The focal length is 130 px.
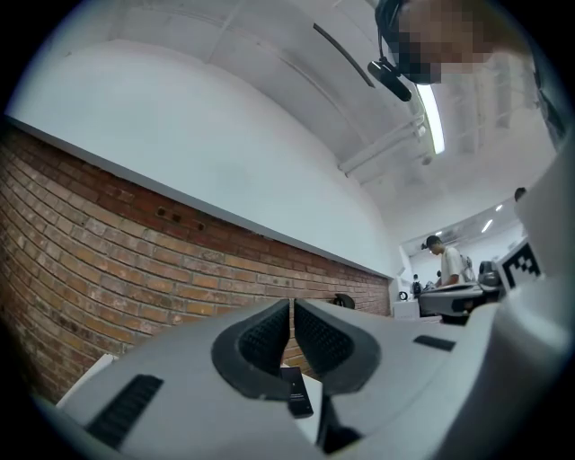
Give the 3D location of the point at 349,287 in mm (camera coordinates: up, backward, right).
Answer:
(-549, -1171, 571)

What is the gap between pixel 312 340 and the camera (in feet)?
0.250

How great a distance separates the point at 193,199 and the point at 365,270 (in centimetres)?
166.0

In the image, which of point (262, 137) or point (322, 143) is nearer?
point (262, 137)

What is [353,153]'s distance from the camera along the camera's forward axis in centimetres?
182.4

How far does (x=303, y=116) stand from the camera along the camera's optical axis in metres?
1.424

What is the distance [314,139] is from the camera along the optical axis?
5.127 feet

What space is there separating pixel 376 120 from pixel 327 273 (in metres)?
2.177

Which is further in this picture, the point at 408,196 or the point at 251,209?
the point at 408,196

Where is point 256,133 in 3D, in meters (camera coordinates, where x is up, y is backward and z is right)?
(0.702, -0.836, -0.236)

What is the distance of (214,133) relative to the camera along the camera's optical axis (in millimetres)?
600

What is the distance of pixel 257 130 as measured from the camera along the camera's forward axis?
85.7cm

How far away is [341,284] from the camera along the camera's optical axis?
111.6 centimetres

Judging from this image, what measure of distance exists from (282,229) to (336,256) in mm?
527

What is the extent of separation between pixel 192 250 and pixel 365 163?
6.919ft

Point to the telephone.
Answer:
(298, 395)

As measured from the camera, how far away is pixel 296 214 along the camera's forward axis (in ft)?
2.662

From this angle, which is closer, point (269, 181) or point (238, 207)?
point (238, 207)
